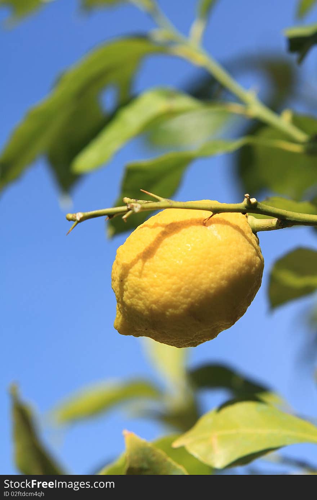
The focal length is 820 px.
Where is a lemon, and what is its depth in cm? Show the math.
Position in the image: (185, 275)
Opposite edges: (116, 314), (256, 236)
Size in the image = √((256 − 116)² + (314 − 236)²) = 160 px
Actual size ≈ 7.5 cm
Distance = focal length × actual size ÷ size in the image = 820 × 7.5 ÷ 160 = 38.4 cm
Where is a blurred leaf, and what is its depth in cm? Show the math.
Position in the image: (161, 178)
Opposite edges: (107, 223), (242, 138)
Size in the image = √((242 − 107)² + (223 − 138)²) = 160 px
Actual size ≈ 9.8 cm
Distance = focal length × actual size ÷ size in the image = 820 × 9.8 ÷ 160 = 50.2 cm
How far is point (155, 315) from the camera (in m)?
0.382
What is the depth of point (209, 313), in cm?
38.0
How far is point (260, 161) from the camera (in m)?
0.667
